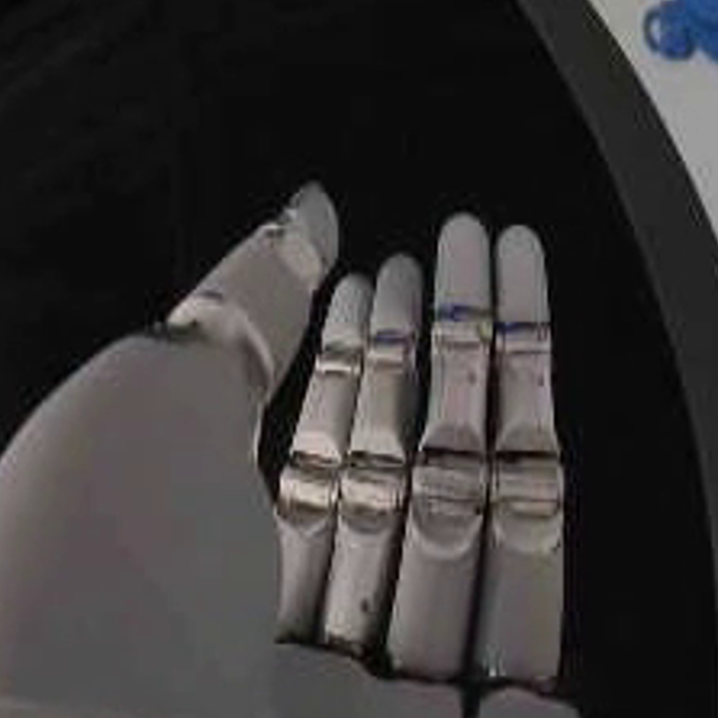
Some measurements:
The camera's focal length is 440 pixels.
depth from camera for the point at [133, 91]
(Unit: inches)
26.7

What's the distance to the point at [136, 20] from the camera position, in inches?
28.2

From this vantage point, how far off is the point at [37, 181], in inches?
26.5

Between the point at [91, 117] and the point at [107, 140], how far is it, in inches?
3.0

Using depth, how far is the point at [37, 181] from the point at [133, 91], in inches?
9.5

